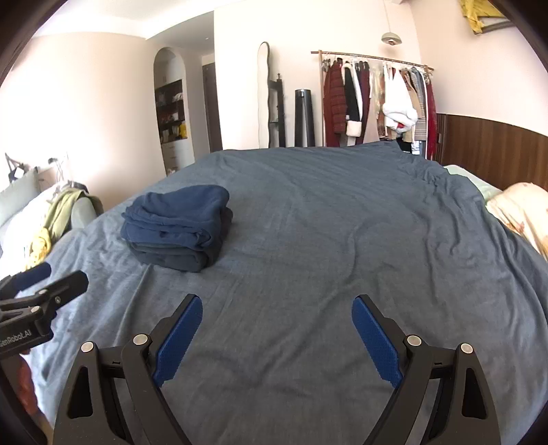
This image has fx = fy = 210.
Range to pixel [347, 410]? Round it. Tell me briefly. Maybe 15 cm.
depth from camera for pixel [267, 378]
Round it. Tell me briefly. That's 19 cm.
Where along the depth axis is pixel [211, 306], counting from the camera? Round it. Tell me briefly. Somewhere near 29 cm.
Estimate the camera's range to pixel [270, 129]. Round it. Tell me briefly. Close to 175 cm.
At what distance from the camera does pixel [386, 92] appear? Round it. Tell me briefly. Looks like 107 cm.
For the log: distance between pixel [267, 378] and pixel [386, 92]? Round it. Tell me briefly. Somewhere around 164 cm.
